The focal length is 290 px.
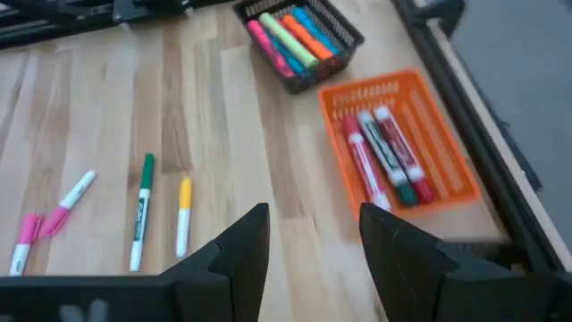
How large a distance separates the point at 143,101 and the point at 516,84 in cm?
159.0

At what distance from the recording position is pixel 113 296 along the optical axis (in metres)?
0.036

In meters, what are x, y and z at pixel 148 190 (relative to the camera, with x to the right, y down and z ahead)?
(-0.161, 0.034, 0.337)

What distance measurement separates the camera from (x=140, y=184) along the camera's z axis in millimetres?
340

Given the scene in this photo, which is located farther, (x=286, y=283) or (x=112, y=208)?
(x=112, y=208)

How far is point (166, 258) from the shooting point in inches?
12.16

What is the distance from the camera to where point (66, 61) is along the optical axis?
448mm

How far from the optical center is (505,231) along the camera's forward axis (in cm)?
28.9

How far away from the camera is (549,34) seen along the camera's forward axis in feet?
4.671

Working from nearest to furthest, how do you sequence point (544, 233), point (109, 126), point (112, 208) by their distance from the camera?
point (544, 233) → point (112, 208) → point (109, 126)

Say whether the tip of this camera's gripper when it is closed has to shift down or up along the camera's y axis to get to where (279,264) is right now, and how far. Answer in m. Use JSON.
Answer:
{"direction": "down", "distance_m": 0.086}

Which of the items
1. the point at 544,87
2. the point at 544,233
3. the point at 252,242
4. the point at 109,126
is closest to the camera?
the point at 252,242

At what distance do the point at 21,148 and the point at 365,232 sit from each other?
482mm

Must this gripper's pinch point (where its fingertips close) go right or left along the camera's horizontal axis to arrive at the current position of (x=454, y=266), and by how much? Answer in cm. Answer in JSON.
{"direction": "right", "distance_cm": 2.5}

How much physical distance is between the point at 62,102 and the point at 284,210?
1.194 ft

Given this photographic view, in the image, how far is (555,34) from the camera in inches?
55.90

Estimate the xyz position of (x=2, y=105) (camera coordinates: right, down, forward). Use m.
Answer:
(-0.419, -0.084, 0.422)

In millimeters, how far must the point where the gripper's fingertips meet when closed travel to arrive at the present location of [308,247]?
204

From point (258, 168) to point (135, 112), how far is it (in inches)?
7.74

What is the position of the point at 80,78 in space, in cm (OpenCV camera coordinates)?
(-31.0, -12.6, 43.1)

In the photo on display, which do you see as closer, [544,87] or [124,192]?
[124,192]

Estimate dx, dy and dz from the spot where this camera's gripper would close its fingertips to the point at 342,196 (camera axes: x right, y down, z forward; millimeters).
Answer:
(51, 19, 210)

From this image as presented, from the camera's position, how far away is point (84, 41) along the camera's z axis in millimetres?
464

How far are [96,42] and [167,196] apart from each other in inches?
12.22

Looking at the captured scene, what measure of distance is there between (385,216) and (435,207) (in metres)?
0.195

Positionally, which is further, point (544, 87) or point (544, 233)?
point (544, 87)

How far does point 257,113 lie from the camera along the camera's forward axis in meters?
0.374
